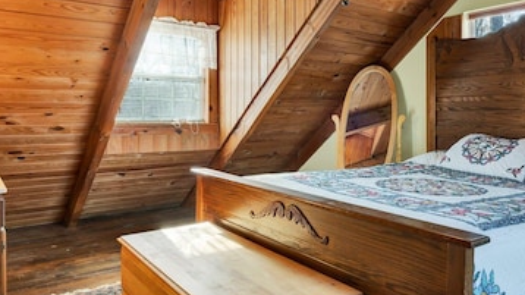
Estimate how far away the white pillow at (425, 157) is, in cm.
339.1
